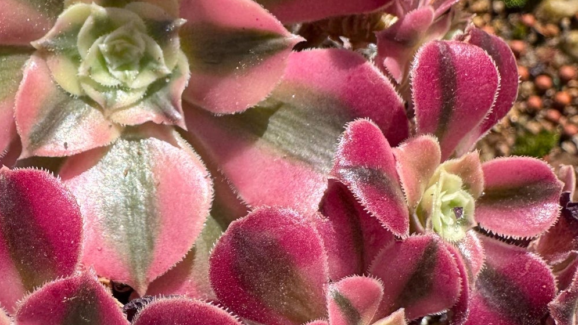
How far away does the succulent rosette at pixel 461,184 sit from the point where this was shot in centimetres?
26.5 cm.
What distance separates the pale green rosette core at pixel 114,52 from the camera in centimetres?
26.4 cm.
depth from camera for point 203,134
(Unit: centimetres)
26.8 cm.
Give me the direct distance from the succulent rosette at pixel 461,184 to the pale green rosette core at pixel 114,52. (Unit: centimetres)
7.4 cm.
Depth to point 151,208, please. (Unit: centimetres)
25.4 cm.
What's the camera's distance to point 96,151 in centimetres?
26.4 cm.
So how far away from us is point 31,237 in this picture in centimetres?
24.0 cm.
